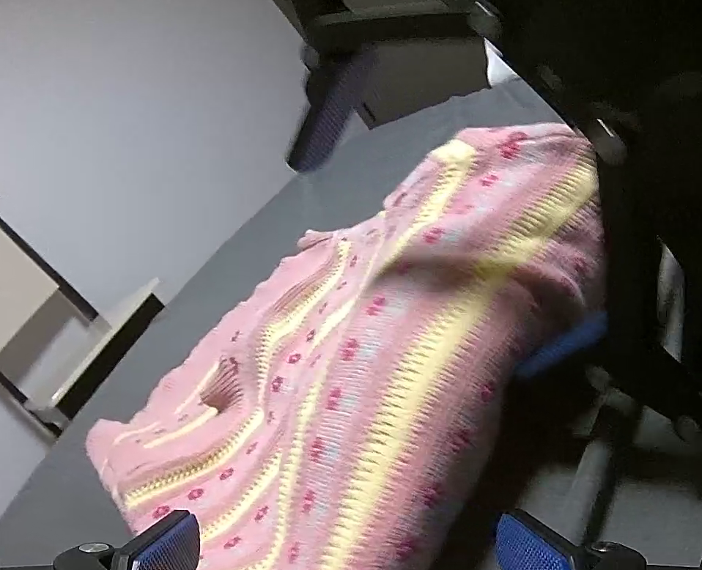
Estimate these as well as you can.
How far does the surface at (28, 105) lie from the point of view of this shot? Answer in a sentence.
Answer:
Measured from the camera, the surface at (28, 105) is 1.60 metres away.
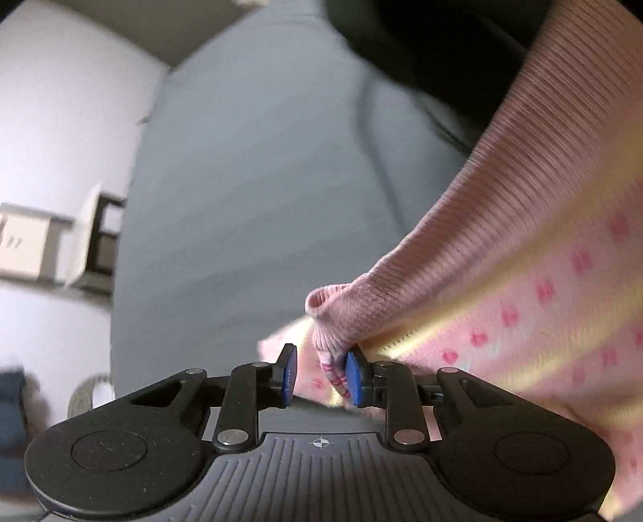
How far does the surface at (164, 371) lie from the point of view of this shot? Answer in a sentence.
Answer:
Measured from the camera, the surface at (164, 371) is 0.37 metres away.
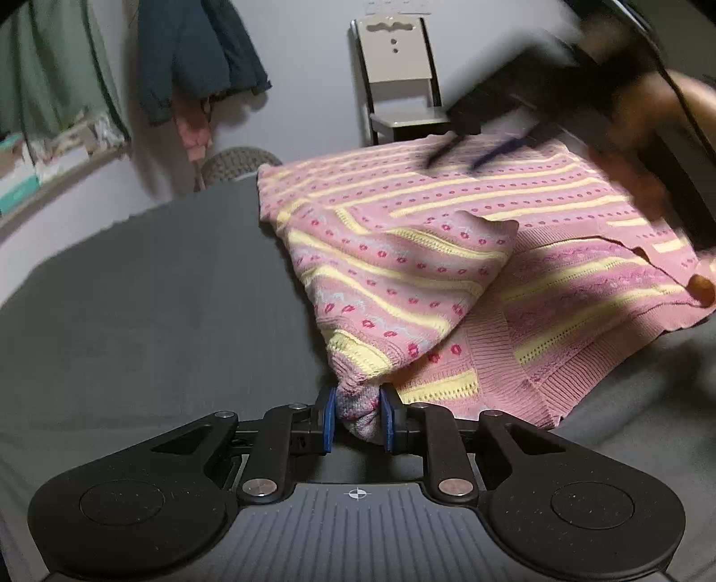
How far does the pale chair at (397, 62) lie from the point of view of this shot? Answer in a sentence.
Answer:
Measured from the camera, the pale chair at (397, 62) is 1.25 metres away.
